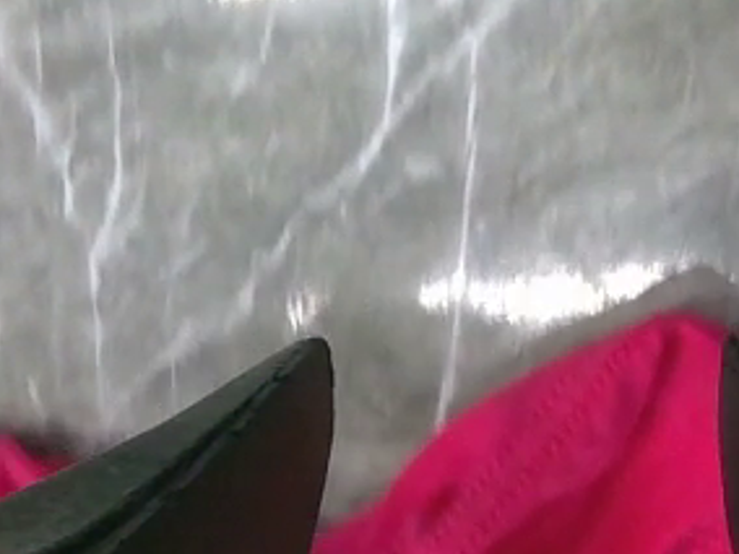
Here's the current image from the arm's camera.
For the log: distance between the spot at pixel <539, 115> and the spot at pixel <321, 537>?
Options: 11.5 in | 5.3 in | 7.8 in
5.3 in
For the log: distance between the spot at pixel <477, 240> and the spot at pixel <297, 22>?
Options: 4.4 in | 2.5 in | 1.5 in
2.5 in
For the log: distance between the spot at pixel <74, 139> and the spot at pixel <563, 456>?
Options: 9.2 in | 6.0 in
6.0 in
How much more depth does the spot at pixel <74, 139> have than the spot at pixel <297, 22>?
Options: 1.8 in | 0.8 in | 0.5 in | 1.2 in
1.8 in
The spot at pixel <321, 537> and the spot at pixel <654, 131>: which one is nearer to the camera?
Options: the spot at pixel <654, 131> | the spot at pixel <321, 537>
the spot at pixel <654, 131>
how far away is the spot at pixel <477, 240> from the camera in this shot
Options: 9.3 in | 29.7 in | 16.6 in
9.3 in
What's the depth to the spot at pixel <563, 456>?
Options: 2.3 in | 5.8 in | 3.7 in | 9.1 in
9.1 in
